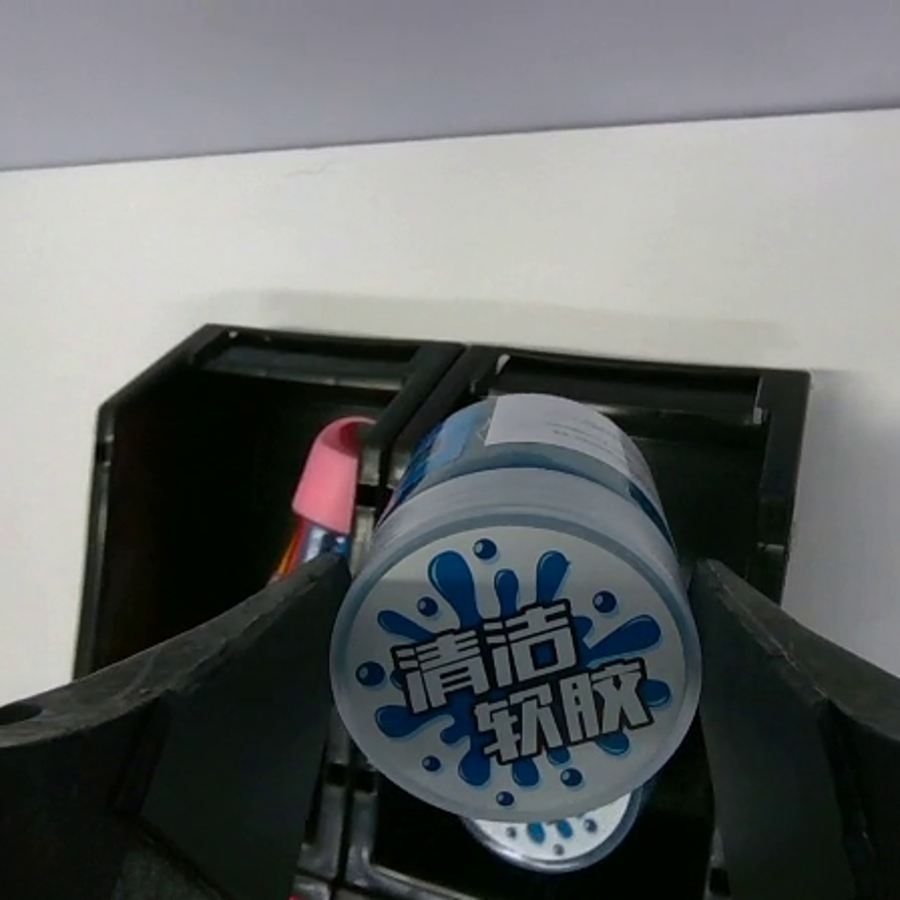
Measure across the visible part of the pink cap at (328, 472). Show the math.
Actual span ≈ 4.1 cm
Endpoints: (319, 526), (338, 421)
Apparent span = √((338 - 319)² + (526 - 421)²) = 107 px
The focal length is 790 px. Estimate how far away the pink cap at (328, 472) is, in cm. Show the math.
Distance from the camera = focal length × actual span / apparent span = 790 × 4.1 / 107 = 30.3 cm
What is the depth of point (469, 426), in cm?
15.8
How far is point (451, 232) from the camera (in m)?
0.323
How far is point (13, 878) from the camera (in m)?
0.058
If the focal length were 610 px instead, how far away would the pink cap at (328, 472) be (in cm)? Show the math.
Distance from the camera = focal length × actual span / apparent span = 610 × 4.1 / 107 = 23.4 cm
